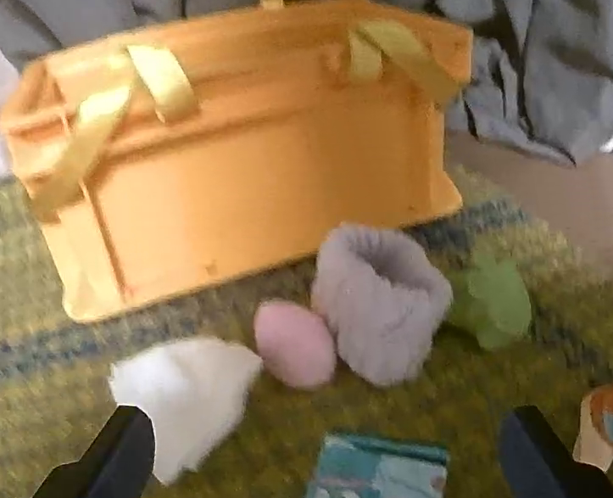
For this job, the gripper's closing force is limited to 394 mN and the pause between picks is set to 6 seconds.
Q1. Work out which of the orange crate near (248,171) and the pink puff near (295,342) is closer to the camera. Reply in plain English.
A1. Closer: the pink puff

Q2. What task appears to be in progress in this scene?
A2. The gripper appears to be about to pick up small items scattered in front of an orange container, possibly to tidy them away.

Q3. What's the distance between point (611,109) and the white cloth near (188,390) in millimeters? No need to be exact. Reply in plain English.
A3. It's about 443 mm.

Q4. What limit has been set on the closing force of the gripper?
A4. The closing force of the gripper is limited to 394 mN.

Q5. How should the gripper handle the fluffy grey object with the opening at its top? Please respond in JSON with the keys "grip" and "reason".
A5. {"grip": "gentle, closing slowly around its sides", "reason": "it looks soft and may deform when squeezed"}

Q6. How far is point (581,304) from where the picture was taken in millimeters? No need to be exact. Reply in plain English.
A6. 292 mm or so.

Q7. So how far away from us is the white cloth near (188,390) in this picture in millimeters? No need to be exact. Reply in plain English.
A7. The depth is 239 mm.

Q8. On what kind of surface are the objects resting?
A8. A green, patterned, carpet-like surface

